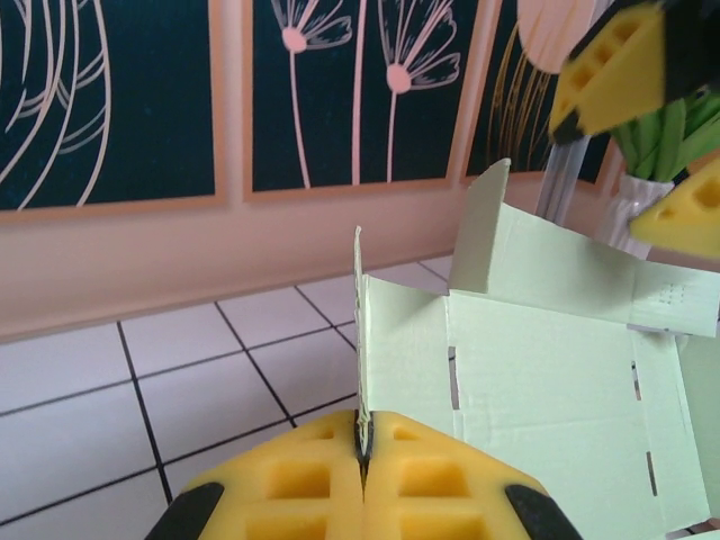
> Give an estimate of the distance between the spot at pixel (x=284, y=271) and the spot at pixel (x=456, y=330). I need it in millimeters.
roughly 457 millimeters
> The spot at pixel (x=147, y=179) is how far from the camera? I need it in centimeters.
roughly 45.0 centimeters
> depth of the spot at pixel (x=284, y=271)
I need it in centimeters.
roughly 58.4 centimeters
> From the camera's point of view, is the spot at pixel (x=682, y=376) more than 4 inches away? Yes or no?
yes
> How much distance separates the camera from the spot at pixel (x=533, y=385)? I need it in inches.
roughly 6.5 inches
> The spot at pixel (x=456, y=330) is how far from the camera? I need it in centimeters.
roughly 14.6 centimeters
